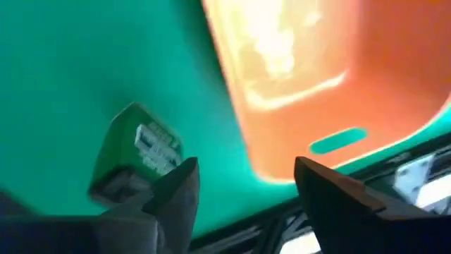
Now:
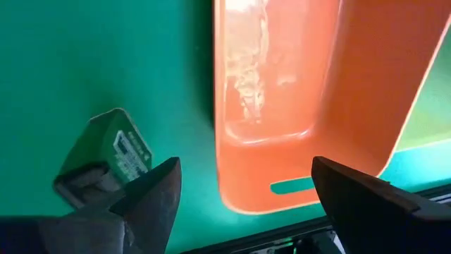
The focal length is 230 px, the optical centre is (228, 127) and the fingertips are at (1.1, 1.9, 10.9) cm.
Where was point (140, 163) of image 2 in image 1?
[169, 151]
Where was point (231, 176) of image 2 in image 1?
[262, 145]
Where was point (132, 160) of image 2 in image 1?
[160, 151]
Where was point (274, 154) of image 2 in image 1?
[309, 109]
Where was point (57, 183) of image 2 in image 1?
[92, 192]
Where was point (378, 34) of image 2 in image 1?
out of view
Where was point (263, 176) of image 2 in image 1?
[300, 137]
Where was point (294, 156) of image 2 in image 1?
[333, 107]
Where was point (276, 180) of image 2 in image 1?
[316, 138]
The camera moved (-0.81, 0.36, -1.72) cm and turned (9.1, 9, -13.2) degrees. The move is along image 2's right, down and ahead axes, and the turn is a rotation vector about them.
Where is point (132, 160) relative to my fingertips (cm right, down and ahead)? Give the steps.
In image 1: (160, 151)
Lens distortion: small
Corrected for the turn = (160, 151) rotated by (-9.1, -9, 13.2) degrees = (108, 169)
Disparity in x = 108 - 132 = -24 px
Pixels from centre = 108 - 228 = -120 px
Depth = (focal length * move right - pixels from centre * move ahead) / disparity = (230 * (-0.81) - (-120) * (-1.72)) / (-24) = (-186.3 - 206.4) / (-24) = -392.7 / (-24) = 16.4 cm
Right of the camera = (x - centre x) * depth / focal length = (132 - 228) * 16.4 / 230 = -6.8 cm
Down from the camera = (y - centre y) * depth / focal length = (160 - 127) * 16.4 / 230 = 2.4 cm
From the fingertips = (right, down, depth) - fingertips = (-6.8, 2.4, 16.4) - (1.1, 1.9, 10.9) = (-7.9, 0.5, 5.5) cm
Would the fingertips close on that exact spot? no
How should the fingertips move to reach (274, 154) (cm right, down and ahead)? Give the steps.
In image 1: (309, 109)
Lens distortion: small
Corrected for the turn = (309, 109) rotated by (-9.1, -9, 13.2) degrees = (269, 160)
Disparity in y = 160 - 154 = 6 px, too small to triangulate
Estimated depth: about 23.1 cm
Right of the camera = (x - centre x) * depth / focal length = (274 - 228) * 23.1 / 230 = 4.6 cm
Down from the camera = (y - centre y) * depth / focal length = (154 - 127) * 23.1 / 230 = 2.7 cm
From the fingertips = (right, down, depth) - fingertips = (4.6, 2.7, 23.1) - (1.1, 1.9, 10.9) = (3.5, 0.8, 12.2) cm
Would the fingertips close on that exact spot? no
